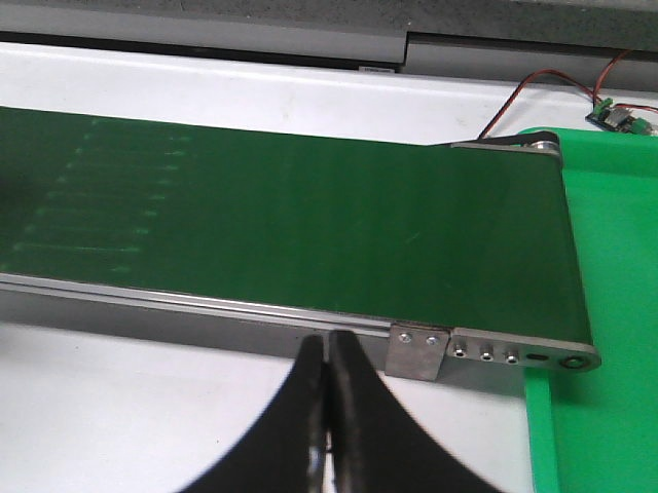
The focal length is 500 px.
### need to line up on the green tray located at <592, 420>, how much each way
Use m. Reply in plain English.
Roughly 0.159 m right and 0.145 m down.

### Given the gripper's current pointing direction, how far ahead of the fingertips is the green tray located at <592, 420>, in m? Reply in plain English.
0.156 m.

